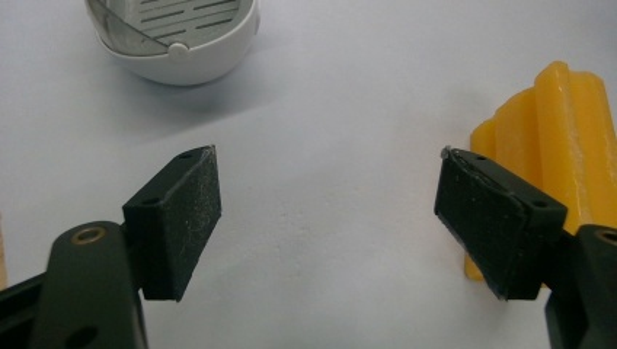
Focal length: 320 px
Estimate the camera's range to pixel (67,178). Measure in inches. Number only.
6.4
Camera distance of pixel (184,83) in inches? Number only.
7.1
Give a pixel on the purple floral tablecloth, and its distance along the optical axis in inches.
not in view
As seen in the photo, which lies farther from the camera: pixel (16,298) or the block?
block
